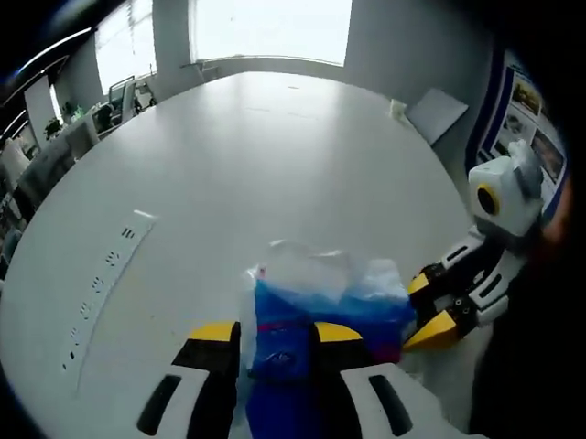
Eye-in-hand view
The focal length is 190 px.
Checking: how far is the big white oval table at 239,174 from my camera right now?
The big white oval table at 239,174 sits about 287 mm away.
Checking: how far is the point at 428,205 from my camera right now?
The point at 428,205 sits about 266 mm away.
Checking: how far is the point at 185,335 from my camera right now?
The point at 185,335 sits about 156 mm away.
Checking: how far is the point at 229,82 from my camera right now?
The point at 229,82 sits about 745 mm away.
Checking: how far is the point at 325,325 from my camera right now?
The point at 325,325 sits about 98 mm away.
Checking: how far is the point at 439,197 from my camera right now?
The point at 439,197 sits about 283 mm away.
